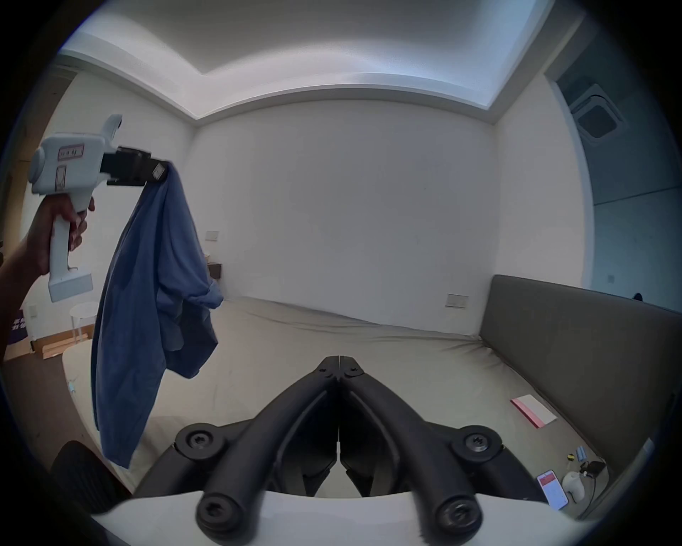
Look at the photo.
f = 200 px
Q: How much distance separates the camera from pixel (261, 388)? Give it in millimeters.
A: The depth is 583 mm.
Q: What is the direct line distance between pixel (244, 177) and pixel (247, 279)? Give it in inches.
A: That's roughly 36.6 in.
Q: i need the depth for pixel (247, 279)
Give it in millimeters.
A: About 1619 mm.
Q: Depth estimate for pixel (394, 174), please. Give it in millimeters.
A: I'd estimate 1356 mm.
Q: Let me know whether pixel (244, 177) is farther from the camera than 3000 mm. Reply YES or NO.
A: NO.
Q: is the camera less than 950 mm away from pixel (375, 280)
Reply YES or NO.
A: NO.
